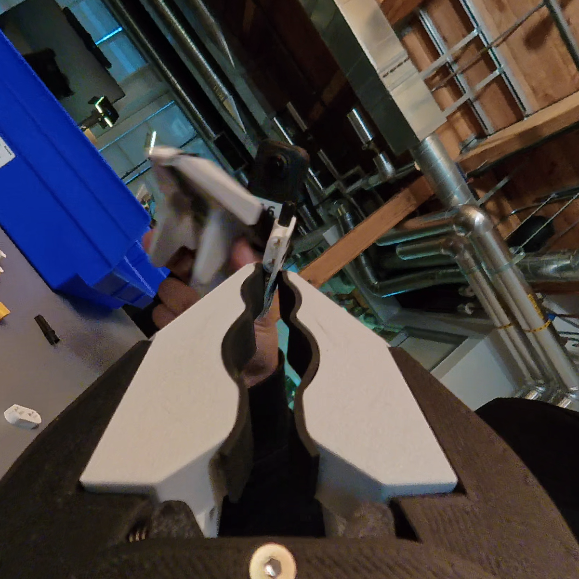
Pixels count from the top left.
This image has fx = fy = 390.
In this image, the depth of the spot at (54, 499) is roughly 0.06 meters.
The straight-line distance between the spot at (309, 243) and the spot at (28, 98) is 4.71 meters.
From the spot at (122, 336) to the spot at (511, 221) it is 3.76 meters.
The estimated distance from the spot at (304, 138) to the spot at (54, 499) is 4.94 meters.
The spot at (309, 243) appears at a camera distance of 4.99 meters.
